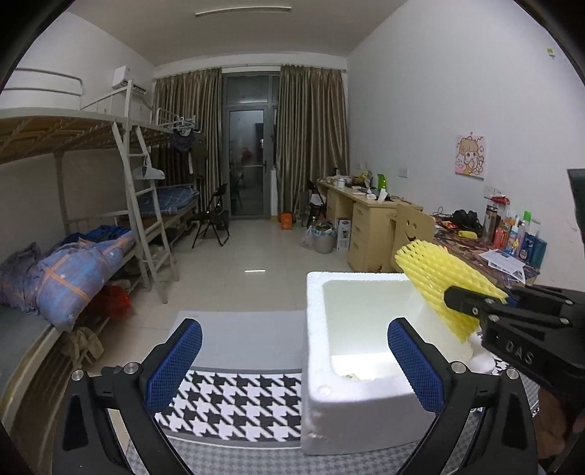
Question: hey which is further back, the spot at (336, 145) or the spot at (395, 163)
Answer: the spot at (336, 145)

Question: I need to know which of the spot at (134, 271) and the spot at (211, 136) is farther from the camera.
Answer: the spot at (211, 136)

Question: Need the farther of the spot at (252, 200) and the spot at (401, 231) from the camera.
Answer: the spot at (252, 200)

